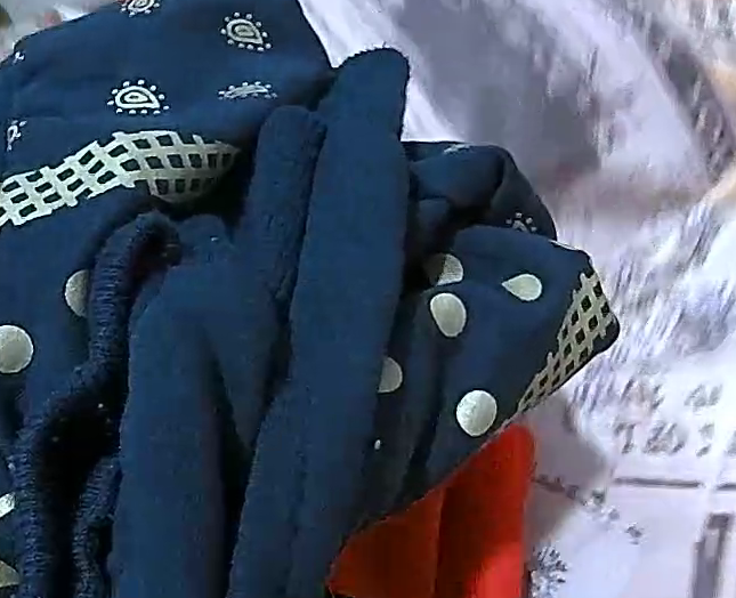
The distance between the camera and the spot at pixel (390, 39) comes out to 12in.
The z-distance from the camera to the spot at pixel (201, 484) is 3in.
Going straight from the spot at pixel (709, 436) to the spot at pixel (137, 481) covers 7in.
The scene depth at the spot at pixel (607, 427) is 9in.
